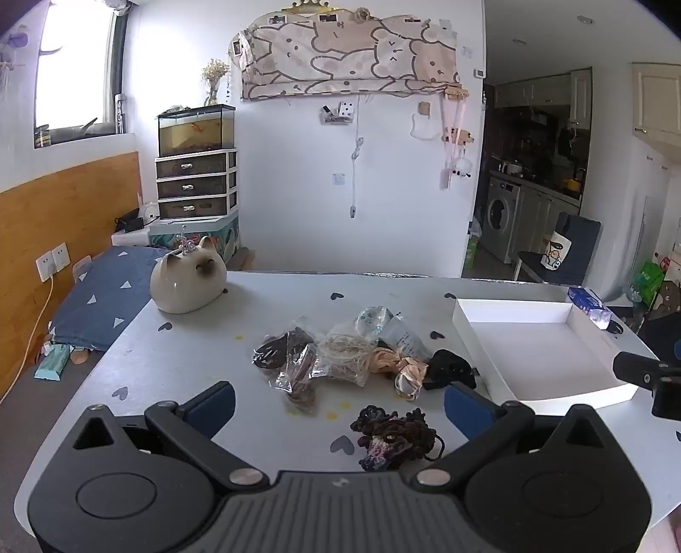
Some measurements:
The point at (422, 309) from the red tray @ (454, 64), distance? I can't spot any red tray.
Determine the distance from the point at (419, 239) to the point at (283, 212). 27.4 in
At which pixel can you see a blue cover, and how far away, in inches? (107, 294), 32.8 in
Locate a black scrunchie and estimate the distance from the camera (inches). (449, 368), 17.4 in
